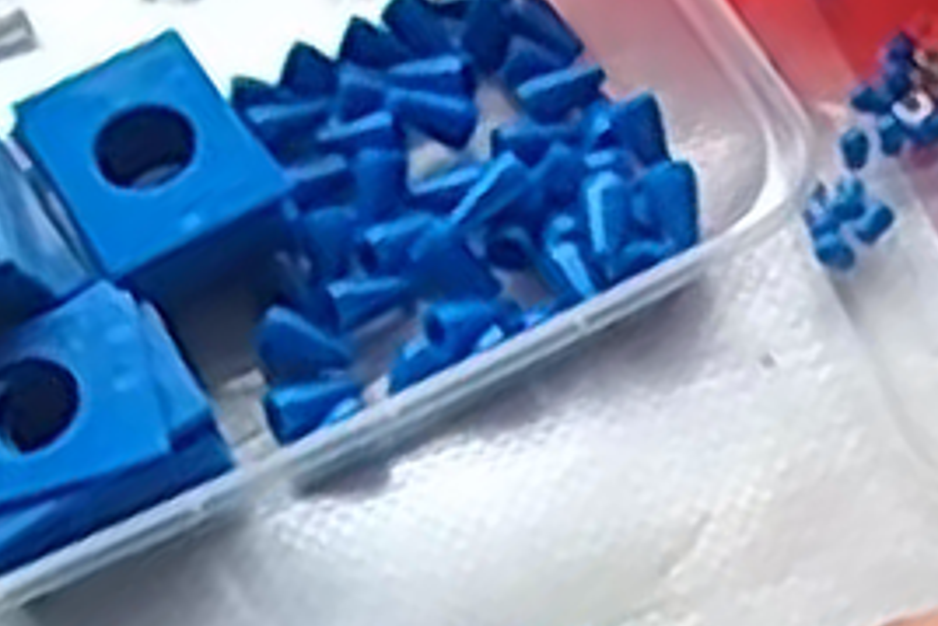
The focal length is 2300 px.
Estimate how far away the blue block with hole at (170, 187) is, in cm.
39.8
